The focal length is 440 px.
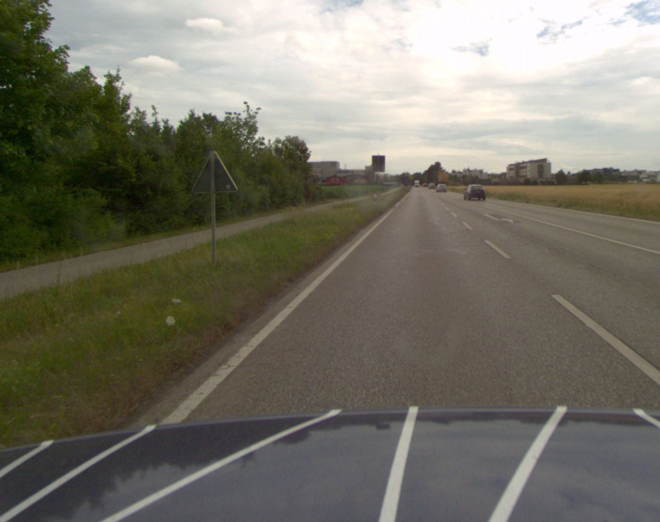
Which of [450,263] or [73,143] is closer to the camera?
[450,263]

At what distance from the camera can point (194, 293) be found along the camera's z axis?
23.3 feet

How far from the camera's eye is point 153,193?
17536 mm

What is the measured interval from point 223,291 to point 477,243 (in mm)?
7654

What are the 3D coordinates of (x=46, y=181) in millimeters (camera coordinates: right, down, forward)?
(-9212, -2816, 16610)

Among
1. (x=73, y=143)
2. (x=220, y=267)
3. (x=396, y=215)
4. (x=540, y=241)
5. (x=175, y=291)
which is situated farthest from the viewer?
(x=396, y=215)

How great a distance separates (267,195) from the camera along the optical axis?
29.1m

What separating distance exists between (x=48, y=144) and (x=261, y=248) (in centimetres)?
705

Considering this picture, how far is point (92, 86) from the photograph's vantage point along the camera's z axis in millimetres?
15005

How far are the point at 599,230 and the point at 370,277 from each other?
9.37 m

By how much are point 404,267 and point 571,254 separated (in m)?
3.83

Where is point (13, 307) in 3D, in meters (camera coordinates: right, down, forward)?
(-4.23, 0.54, 7.26)

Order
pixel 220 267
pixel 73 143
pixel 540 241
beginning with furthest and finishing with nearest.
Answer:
pixel 73 143 → pixel 540 241 → pixel 220 267

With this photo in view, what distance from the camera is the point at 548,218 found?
17693mm

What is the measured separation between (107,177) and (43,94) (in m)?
5.45

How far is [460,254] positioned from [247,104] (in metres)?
23.7

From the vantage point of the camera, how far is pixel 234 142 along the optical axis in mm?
34763

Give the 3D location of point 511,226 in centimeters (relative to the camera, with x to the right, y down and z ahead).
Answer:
(683, -122, 1538)

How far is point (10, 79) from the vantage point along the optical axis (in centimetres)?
1254

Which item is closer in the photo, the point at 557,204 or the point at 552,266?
the point at 552,266

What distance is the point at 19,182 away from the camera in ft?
48.2

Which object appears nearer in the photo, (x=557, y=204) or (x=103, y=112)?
(x=103, y=112)

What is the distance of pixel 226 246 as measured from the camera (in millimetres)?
13008
